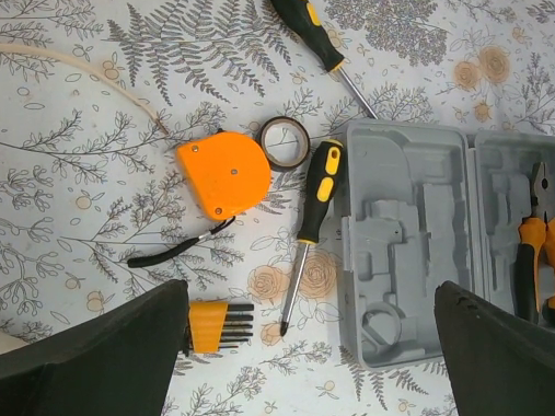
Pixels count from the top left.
Suppose the case near (432, 200) gets nudged to the left in the picture; would it end up more centred?
a: no b: yes

b

For someone being photographed and looking back at this camera, is the case near (432, 200) on their right or left?
a: left b: right

a

